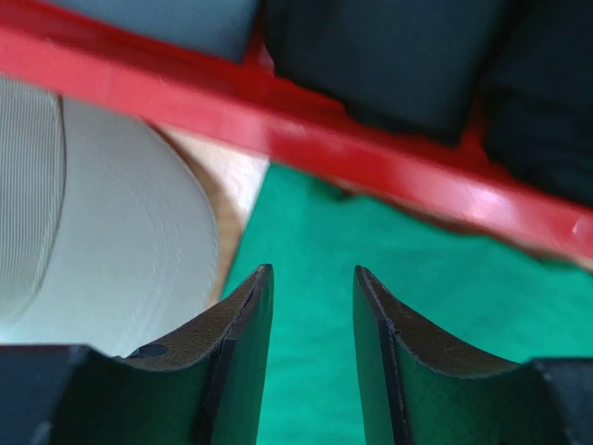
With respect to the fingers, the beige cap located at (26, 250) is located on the left.
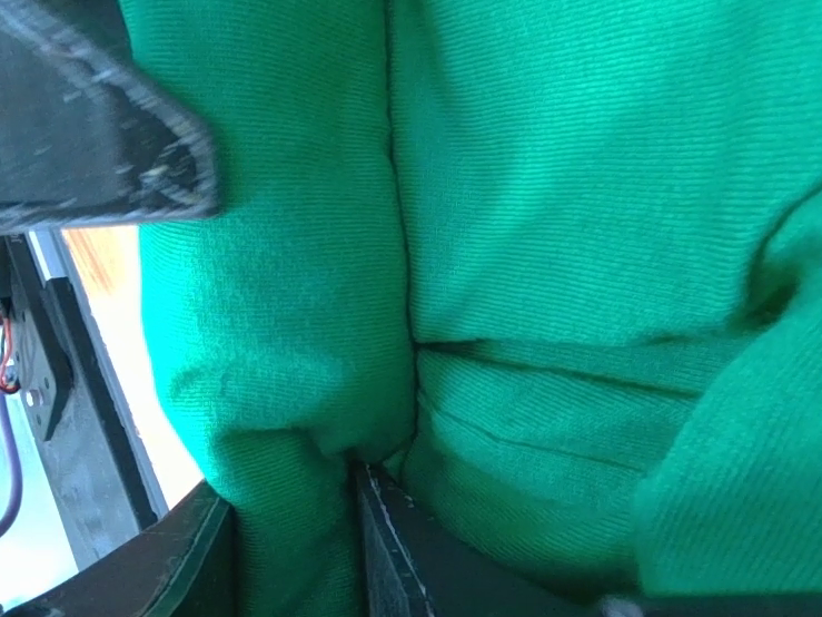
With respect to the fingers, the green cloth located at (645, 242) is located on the right.
